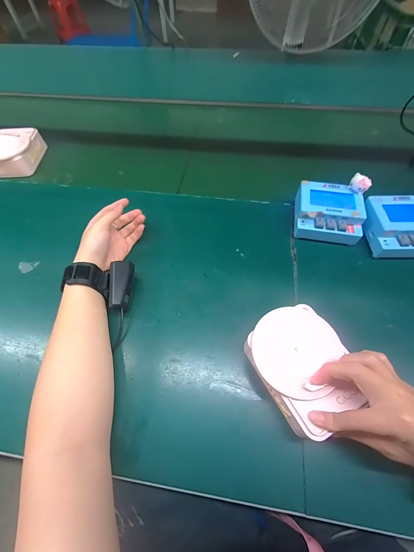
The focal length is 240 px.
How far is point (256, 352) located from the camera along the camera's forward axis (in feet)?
0.889

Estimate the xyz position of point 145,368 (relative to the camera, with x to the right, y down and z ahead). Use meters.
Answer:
(-0.082, 0.122, 0.314)

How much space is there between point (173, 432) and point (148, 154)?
0.579 metres

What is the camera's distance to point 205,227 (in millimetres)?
437

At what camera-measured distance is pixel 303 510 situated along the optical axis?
0.785 ft

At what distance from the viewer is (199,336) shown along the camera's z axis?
1.097 feet

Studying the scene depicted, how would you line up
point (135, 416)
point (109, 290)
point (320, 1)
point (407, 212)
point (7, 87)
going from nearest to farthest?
point (135, 416), point (109, 290), point (407, 212), point (320, 1), point (7, 87)

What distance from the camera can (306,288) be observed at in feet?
1.216

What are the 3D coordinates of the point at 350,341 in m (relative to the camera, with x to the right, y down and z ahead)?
(0.456, 0.208, 0.757)

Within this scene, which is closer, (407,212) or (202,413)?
(202,413)

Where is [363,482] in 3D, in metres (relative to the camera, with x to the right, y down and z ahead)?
(0.167, 0.219, 0.252)

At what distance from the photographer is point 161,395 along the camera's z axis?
297mm

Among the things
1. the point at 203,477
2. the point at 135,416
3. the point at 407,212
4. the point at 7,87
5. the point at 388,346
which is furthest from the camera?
the point at 7,87

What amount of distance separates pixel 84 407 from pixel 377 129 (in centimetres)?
78.4

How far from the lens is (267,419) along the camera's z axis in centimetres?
27.8

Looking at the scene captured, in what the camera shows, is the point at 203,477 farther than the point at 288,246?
No

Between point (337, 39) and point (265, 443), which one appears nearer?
point (265, 443)

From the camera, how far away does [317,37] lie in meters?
0.835

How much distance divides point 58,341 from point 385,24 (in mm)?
1642

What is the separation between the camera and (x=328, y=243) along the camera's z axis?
40.4cm

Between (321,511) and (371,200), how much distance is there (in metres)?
0.423

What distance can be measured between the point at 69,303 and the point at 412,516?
43.6 centimetres

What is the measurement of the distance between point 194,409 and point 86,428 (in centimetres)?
11.8
